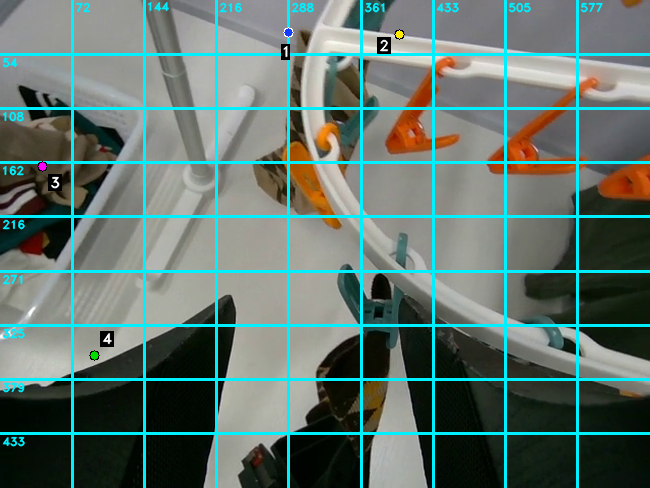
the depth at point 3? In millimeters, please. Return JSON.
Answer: {"result_mm": 505}
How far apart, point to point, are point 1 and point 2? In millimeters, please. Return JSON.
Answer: {"result_mm": 209}
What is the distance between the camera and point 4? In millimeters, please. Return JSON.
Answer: {"result_mm": 524}
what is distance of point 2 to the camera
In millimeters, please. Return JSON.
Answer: {"result_mm": 649}
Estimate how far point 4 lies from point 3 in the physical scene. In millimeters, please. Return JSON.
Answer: {"result_mm": 255}
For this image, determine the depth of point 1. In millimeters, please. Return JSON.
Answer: {"result_mm": 726}
